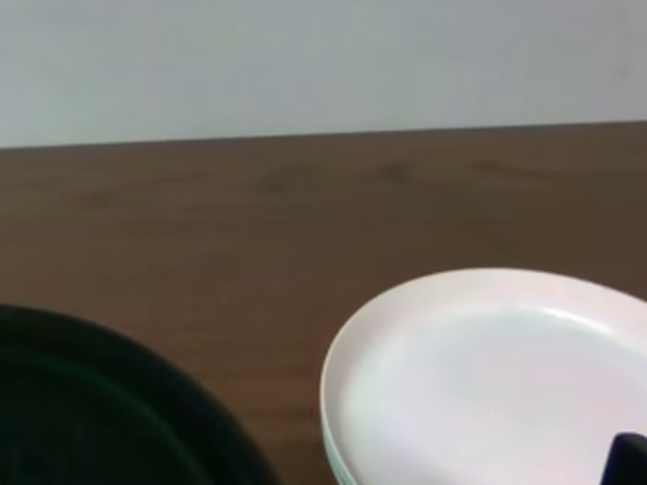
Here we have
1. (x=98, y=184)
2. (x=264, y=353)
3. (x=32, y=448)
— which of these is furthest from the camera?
(x=98, y=184)

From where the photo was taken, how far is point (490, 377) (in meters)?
0.350

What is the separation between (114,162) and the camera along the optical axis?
0.568 metres

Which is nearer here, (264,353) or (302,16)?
(264,353)

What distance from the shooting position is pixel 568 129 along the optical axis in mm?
615

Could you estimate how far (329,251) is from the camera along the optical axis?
0.459 m

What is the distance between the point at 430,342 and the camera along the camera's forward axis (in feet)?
1.187

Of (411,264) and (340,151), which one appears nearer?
(411,264)

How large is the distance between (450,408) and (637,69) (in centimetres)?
39.4

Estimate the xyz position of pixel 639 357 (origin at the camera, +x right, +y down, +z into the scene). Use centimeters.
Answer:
(14.4, 5.3, 35.3)

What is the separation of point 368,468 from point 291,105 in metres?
0.364

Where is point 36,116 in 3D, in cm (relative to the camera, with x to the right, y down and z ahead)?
(-24.3, -10.7, 58.3)

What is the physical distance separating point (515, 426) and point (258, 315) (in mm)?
146

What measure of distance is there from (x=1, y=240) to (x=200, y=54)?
217mm

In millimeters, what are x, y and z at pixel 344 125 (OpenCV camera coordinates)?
(16, -99, 609)

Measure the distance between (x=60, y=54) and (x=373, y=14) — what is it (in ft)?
0.821

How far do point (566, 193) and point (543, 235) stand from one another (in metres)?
0.062

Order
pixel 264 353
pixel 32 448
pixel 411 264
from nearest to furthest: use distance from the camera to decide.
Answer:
pixel 32 448
pixel 264 353
pixel 411 264

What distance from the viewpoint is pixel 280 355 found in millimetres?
373

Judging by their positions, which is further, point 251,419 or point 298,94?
point 298,94

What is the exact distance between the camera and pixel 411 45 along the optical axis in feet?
1.899

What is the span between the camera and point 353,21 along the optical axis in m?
0.565

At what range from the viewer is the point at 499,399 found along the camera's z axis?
341mm
